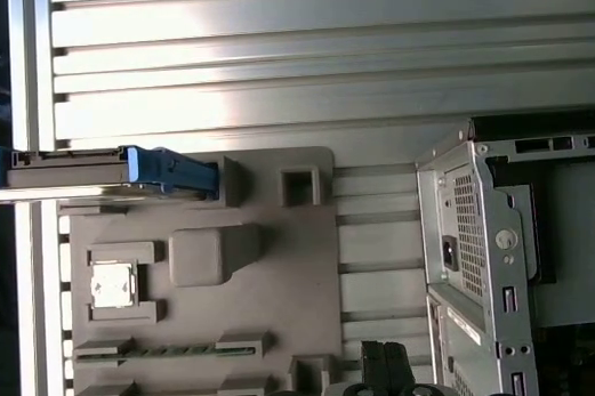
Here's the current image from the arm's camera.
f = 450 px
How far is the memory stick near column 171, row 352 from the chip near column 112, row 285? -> About 0.070 meters
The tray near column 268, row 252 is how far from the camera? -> About 0.367 meters
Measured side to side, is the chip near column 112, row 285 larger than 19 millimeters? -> Yes
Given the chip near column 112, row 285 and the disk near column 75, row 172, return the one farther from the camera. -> The chip
